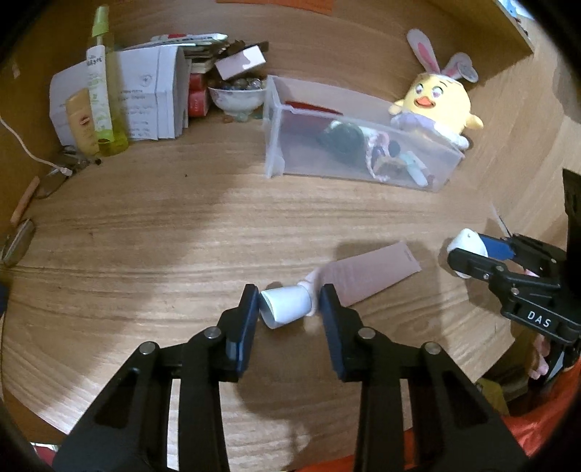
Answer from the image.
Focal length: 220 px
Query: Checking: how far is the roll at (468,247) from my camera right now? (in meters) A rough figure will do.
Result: 0.14 m
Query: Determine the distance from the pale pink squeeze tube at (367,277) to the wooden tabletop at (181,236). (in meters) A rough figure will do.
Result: 0.15 m
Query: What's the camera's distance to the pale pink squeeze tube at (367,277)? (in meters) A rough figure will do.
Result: 0.16 m
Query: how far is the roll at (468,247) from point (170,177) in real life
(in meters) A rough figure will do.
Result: 0.29 m
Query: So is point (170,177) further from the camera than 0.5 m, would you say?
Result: No
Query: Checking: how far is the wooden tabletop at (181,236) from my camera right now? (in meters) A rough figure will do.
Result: 0.16 m
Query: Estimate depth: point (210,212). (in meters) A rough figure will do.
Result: 0.18 m
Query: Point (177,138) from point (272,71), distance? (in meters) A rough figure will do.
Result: 0.22 m
